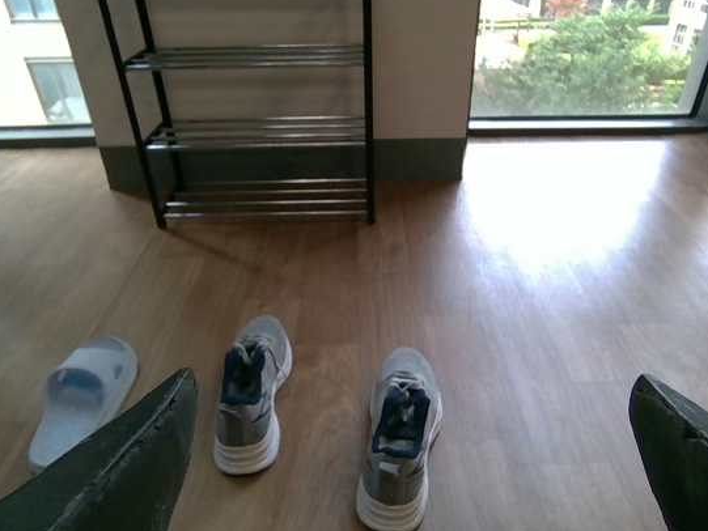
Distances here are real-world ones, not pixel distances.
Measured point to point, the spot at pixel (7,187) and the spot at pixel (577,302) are 149.8 cm apart.
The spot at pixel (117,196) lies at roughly 141.9 cm from the camera.
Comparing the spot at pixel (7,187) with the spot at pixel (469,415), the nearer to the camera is the spot at pixel (469,415).
